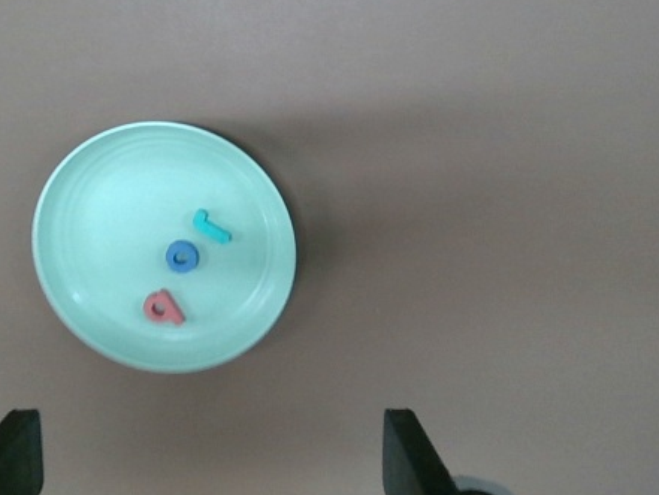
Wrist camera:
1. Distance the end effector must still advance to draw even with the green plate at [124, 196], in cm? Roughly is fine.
Around 28 cm.
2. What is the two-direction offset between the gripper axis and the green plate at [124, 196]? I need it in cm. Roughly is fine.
Left 9 cm; up 4 cm.
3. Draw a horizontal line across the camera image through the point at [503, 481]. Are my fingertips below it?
No.
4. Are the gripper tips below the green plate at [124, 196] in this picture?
Yes.
